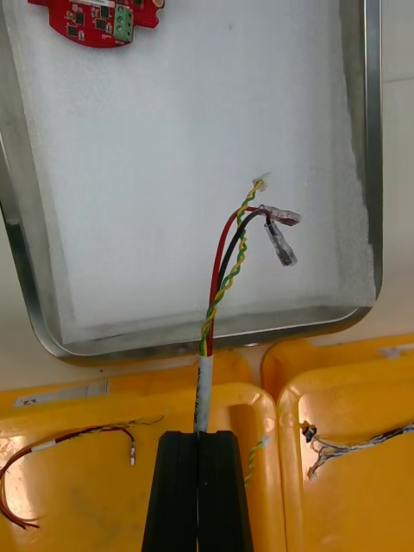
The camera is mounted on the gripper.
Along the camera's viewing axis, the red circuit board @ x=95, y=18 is 22 cm out.
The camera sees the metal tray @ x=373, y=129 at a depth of 23 cm.
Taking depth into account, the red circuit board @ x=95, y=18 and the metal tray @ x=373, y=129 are 20 cm apart.
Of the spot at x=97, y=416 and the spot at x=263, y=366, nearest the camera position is the spot at x=97, y=416.
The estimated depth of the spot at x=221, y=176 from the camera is 25 cm.
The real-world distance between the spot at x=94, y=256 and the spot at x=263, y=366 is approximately 16 cm.
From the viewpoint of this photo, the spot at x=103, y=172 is 25 cm away.
